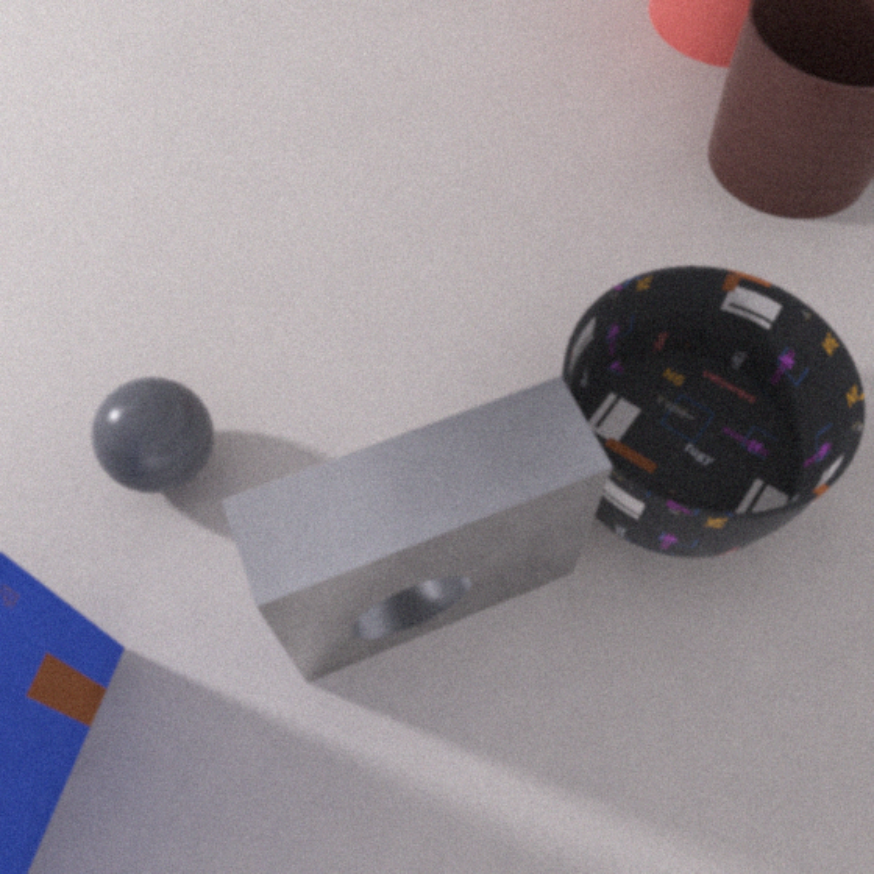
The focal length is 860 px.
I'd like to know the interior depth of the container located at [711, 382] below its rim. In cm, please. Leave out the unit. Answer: 4.2
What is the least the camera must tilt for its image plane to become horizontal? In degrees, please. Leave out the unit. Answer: 28
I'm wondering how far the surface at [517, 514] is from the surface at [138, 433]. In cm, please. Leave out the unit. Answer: 12.9
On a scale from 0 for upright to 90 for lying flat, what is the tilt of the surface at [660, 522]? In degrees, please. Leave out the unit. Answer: 4
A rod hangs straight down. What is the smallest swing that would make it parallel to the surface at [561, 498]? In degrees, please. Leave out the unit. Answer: 0
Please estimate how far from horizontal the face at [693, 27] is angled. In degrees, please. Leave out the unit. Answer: 88
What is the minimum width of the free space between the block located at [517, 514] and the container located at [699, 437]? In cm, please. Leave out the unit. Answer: 0.9
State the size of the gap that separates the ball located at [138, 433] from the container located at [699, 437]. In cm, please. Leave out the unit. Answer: 11.7
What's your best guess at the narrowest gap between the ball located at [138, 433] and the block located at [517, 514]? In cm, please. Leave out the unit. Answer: 4.8
